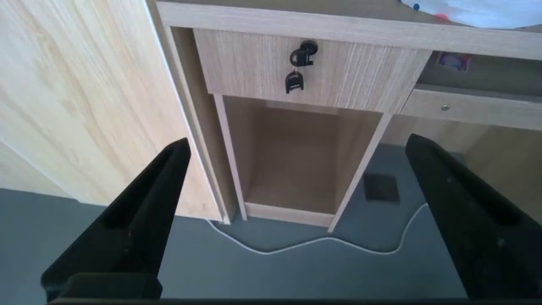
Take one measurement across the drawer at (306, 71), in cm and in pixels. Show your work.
True span ≈ 29.2 cm
Edge pixels: (200, 61), (415, 82)
Span in pixels = sqrt((415 - 200)^2 + (82 - 61)^2) = 216 px
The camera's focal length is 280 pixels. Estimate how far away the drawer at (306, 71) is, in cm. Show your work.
Depth = focal length * true span / span in pixels = 280 * 29.2 / 216 = 37.9 cm
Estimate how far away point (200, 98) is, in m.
0.47
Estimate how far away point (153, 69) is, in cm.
39.0
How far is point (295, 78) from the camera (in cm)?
36.7
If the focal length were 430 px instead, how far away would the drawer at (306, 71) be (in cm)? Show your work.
Depth = focal length * true span / span in pixels = 430 * 29.2 / 216 = 58.1 cm
